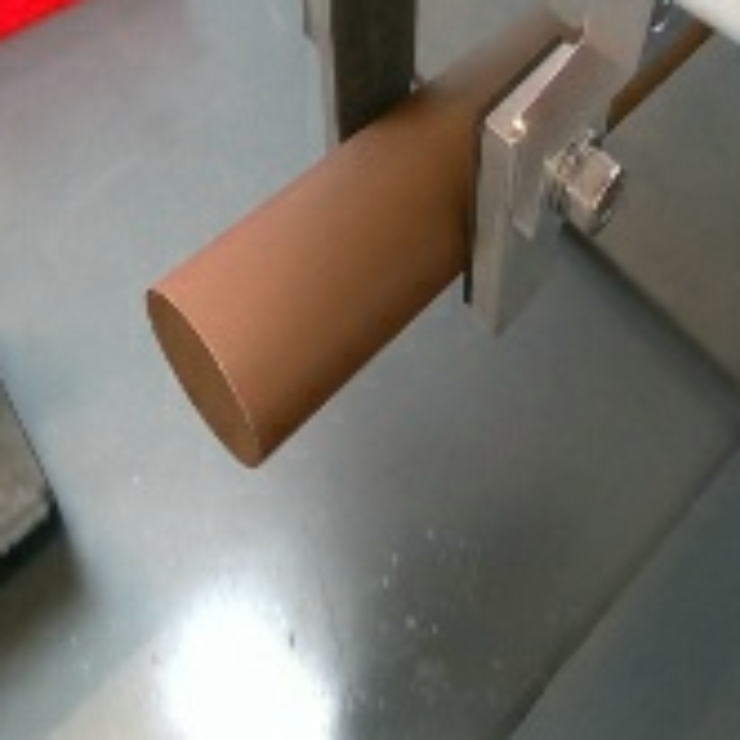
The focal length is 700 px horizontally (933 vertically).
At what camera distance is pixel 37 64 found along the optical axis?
0.361m

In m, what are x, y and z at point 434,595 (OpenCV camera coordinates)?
(0.021, 0.054, 0.225)

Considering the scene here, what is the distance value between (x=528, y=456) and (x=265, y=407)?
0.154m

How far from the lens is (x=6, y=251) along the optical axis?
0.303 meters

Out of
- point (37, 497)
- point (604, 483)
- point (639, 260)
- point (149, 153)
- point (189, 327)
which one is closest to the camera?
point (189, 327)

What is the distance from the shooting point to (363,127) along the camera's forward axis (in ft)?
0.465

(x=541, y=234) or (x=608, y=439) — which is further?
(x=608, y=439)

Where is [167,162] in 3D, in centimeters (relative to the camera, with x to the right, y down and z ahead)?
(-9.3, -7.2, 32.2)

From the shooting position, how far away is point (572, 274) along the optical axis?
281 mm

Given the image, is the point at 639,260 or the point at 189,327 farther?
the point at 639,260

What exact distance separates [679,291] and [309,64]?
198 mm

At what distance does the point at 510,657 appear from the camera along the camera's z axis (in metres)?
0.215

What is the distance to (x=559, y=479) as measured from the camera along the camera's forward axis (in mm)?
241

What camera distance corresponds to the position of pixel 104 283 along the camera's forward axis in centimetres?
29.2

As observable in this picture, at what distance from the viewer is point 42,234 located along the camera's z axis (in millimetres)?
307

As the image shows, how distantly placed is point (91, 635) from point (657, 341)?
215 millimetres

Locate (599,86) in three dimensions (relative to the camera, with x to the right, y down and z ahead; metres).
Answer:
(0.038, -0.035, 0.113)

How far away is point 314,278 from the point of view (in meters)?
0.116

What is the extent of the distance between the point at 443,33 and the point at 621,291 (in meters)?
0.125

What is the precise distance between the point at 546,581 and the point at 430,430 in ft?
0.187

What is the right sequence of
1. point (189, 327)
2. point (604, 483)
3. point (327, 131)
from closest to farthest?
point (189, 327), point (327, 131), point (604, 483)

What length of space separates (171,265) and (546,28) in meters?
0.191
